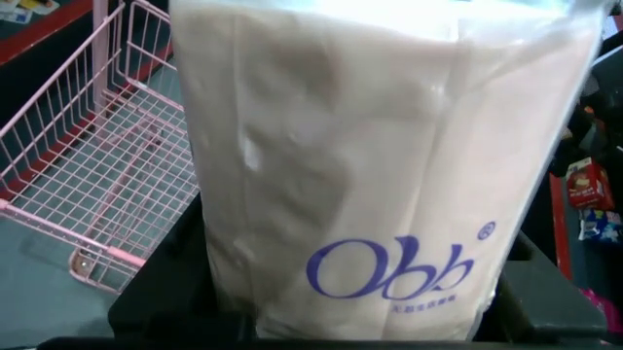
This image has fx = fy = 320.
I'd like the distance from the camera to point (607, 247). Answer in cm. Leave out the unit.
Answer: 114.8
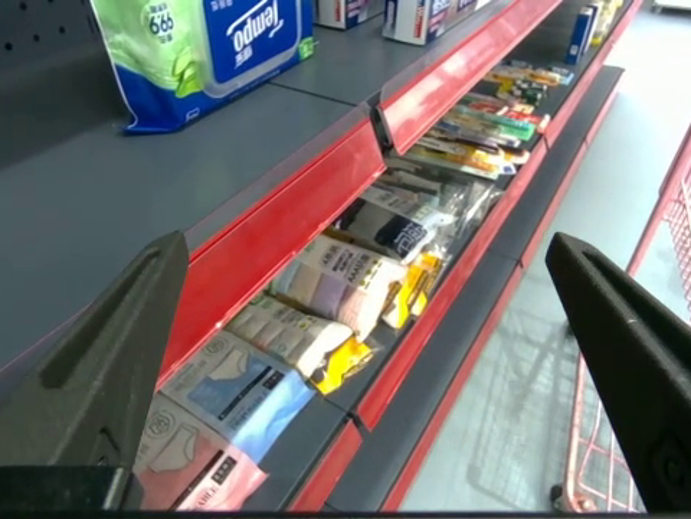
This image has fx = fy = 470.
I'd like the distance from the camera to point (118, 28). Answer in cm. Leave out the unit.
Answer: 27.2
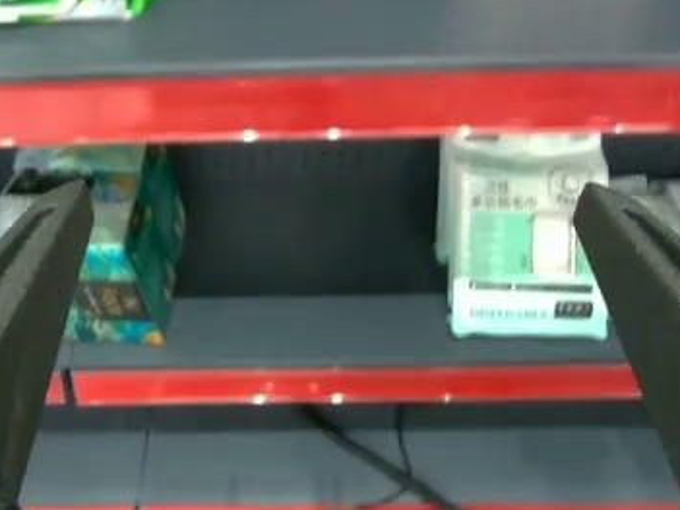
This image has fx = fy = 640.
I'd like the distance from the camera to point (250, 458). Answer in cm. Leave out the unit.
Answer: 106.1
